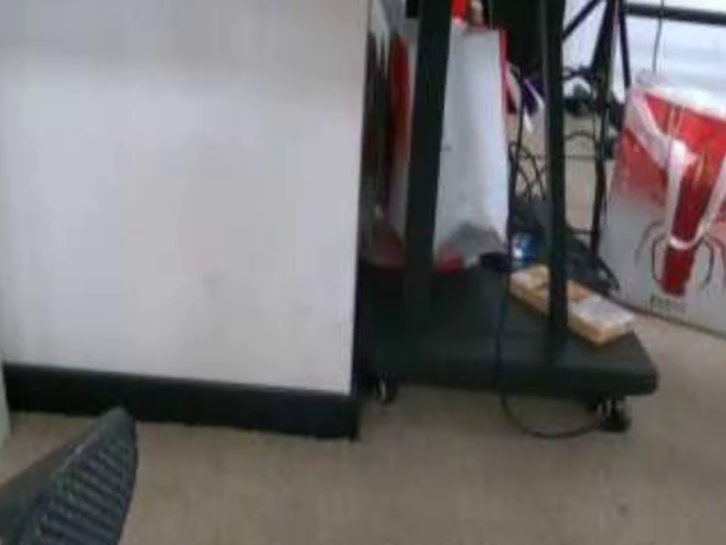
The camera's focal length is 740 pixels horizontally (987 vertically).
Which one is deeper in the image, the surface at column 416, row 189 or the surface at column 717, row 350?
surface at column 717, row 350
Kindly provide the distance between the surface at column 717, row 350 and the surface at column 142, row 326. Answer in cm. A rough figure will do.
95
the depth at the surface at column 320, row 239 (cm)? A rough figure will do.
88
